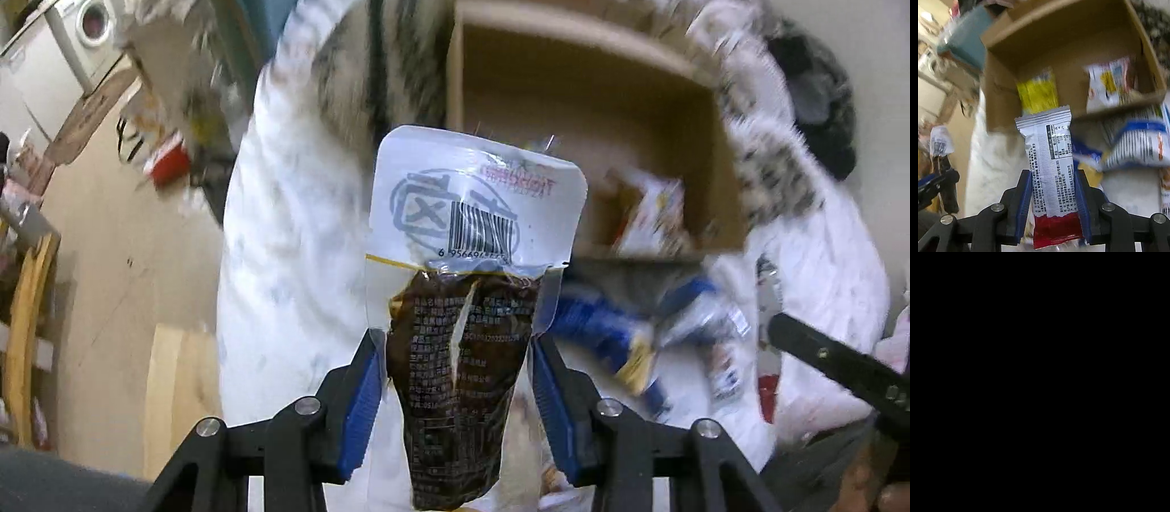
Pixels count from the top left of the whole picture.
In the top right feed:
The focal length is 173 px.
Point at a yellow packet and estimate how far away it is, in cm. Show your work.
Pixel: (1037, 93)
Edge pixels: (1019, 96), (1056, 87)
Span in the image = sqrt((1056 - 1019)**2 + (96 - 87)**2) = 38 px
True span ~ 7.3 cm
Distance = focal length * true span / span in the image = 173 * 7.3 / 38 = 33.2 cm
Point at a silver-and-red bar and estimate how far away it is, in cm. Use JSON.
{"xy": [1052, 169], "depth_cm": 11.9}
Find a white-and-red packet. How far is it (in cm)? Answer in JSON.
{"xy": [1112, 82], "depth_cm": 24.0}
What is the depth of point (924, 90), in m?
2.073
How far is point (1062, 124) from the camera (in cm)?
12.6
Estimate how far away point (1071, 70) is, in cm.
31.9
